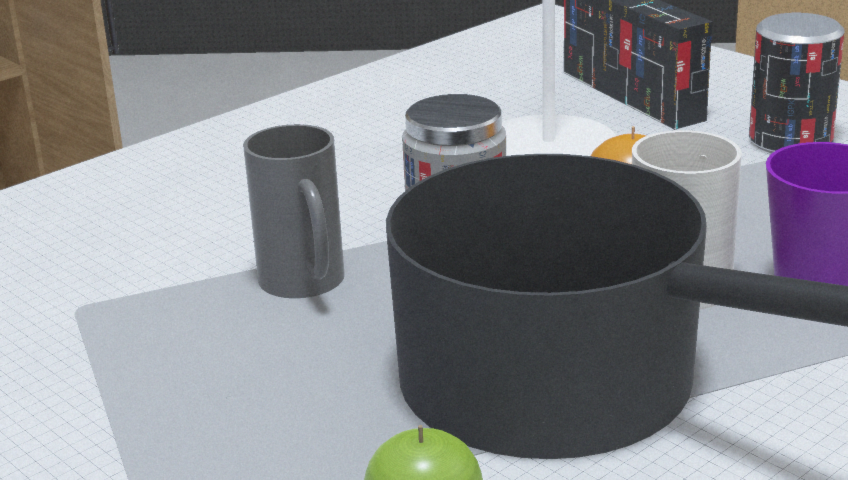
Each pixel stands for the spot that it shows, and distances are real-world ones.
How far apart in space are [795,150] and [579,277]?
0.599ft

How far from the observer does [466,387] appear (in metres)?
0.824

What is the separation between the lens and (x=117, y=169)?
124.9cm

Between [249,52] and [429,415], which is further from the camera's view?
[249,52]

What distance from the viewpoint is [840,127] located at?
126.6cm

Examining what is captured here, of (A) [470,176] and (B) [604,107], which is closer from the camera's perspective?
(A) [470,176]

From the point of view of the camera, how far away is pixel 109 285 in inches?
41.43

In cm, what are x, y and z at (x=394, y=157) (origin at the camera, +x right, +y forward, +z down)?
(-2.7, 124.7, -7.5)

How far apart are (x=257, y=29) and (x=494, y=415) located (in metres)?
3.474

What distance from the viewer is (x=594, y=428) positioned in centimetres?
82.3

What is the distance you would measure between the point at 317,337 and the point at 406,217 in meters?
0.121

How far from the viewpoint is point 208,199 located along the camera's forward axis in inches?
46.60

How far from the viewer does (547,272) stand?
0.989m

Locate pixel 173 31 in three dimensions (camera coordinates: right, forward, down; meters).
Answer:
(-0.763, 4.191, -0.635)

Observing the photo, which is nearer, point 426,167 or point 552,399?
point 552,399

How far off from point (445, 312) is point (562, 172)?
190 mm

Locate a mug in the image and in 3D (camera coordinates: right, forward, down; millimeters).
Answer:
(294, 210), at (-93, 987, -21)

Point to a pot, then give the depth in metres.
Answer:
[561,342], 0.791 metres

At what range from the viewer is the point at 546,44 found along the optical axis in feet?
3.897
